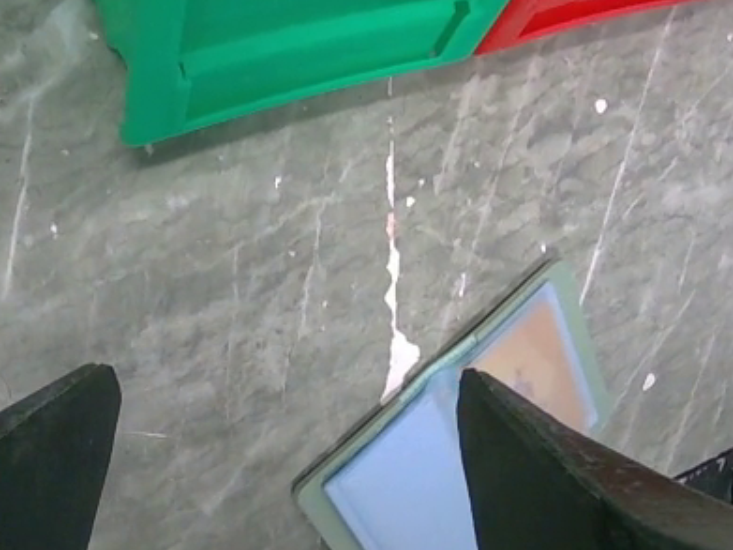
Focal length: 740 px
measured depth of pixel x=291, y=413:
27.9 cm
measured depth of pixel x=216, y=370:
25.7 cm
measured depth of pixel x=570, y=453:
9.9 cm
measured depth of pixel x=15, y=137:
20.3 cm
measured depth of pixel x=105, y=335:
23.1 cm
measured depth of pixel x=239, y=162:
24.4 cm
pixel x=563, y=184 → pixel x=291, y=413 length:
16.0 cm
